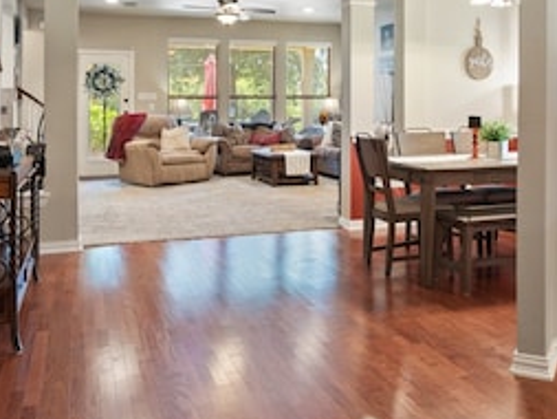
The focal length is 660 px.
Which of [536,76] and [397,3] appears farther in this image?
[397,3]

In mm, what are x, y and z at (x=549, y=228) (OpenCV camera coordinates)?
(1211, 78, 2879)

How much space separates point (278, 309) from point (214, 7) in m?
7.33

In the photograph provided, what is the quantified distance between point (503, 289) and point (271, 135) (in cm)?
673

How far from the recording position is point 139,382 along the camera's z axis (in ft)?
9.91

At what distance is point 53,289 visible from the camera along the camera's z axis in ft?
14.8

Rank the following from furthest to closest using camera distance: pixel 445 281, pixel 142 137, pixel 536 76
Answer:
1. pixel 142 137
2. pixel 445 281
3. pixel 536 76

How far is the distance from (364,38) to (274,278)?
2696mm

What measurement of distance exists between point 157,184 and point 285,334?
6262 millimetres

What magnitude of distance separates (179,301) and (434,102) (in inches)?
137

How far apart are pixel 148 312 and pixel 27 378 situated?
0.96 m

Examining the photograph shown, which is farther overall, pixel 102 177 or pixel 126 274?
pixel 102 177

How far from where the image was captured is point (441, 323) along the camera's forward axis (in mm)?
3694

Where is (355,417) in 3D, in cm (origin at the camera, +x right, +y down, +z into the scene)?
(30, 77, 263)

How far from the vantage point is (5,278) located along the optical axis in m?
3.56

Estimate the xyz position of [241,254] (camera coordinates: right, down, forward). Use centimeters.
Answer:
(-28, 33, 539)

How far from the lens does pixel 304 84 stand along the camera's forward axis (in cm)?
1212

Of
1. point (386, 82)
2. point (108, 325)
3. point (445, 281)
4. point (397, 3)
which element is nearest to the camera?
point (108, 325)

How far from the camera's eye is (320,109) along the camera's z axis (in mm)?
12156

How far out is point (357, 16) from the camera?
6.04 m

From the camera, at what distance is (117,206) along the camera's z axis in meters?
7.93

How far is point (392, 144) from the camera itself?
5.54m

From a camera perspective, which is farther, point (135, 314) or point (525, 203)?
point (135, 314)
